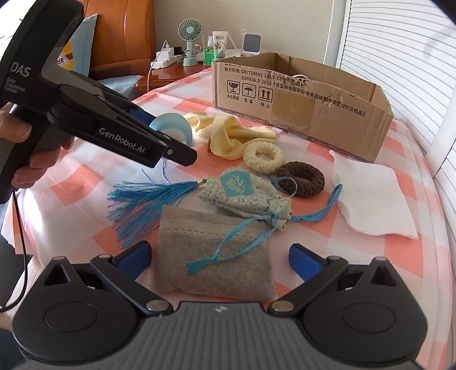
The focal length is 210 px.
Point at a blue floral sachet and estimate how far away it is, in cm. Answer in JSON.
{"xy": [245, 196], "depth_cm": 16.7}
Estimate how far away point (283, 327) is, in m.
0.048
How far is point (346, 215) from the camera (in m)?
0.168
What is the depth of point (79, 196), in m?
0.187
